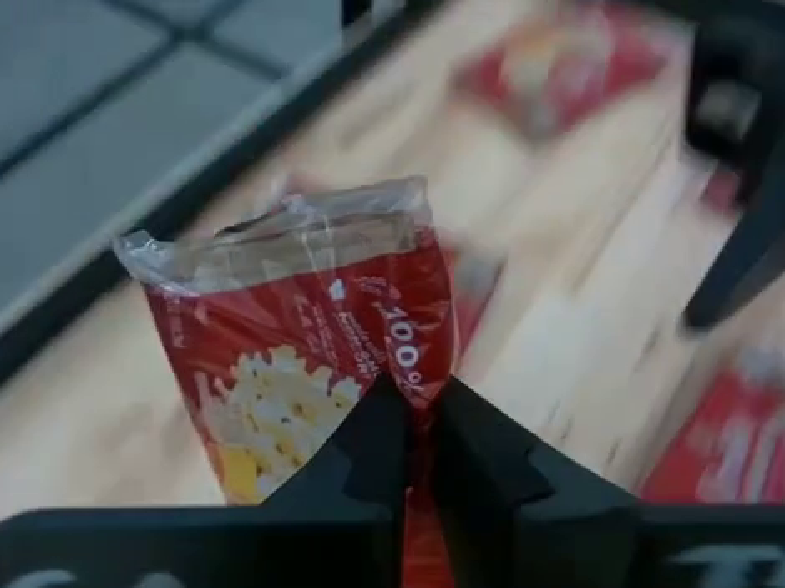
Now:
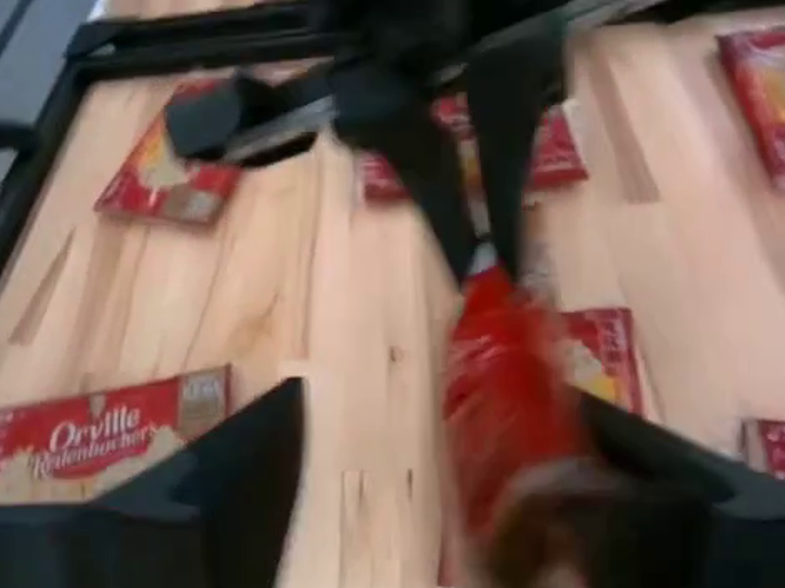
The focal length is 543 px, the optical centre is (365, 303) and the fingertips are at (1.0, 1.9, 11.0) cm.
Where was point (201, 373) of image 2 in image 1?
[479, 253]
